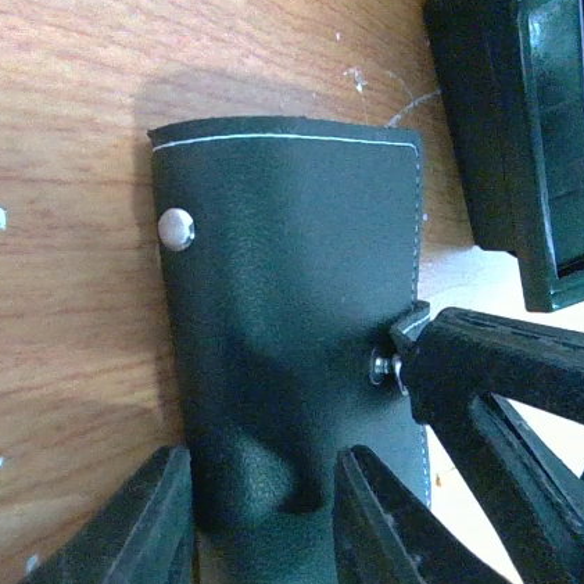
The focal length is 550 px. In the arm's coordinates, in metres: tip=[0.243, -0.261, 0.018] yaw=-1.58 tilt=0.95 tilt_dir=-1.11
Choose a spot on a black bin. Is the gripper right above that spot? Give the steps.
Black bin: at (566, 47)
Where the gripper would land: (259, 480)
Gap right in the image ~ 0.098 m
Gap up in the image ~ 0.095 m
Image right, in the arm's axes = (cos(yaw), sin(yaw)) = (cos(-1.58), sin(-1.58)) = (-0.009, -1.000)
Image up, in the arm's axes = (-sin(yaw), cos(yaw)) = (1.000, -0.009)
Move = gap right * image right + gap up * image up = 0.098 * (-0.009, -1.000) + 0.095 * (1.000, -0.009) = (0.094, -0.099) m
New position = tip + move = (0.243, -0.261) + (0.094, -0.099) = (0.337, -0.360) m
Distance to move = sqrt(0.094**2 + (-0.099)**2) = 0.137 m
Lined up (within 0.02 m)? 0.137 >= 0.02, so no
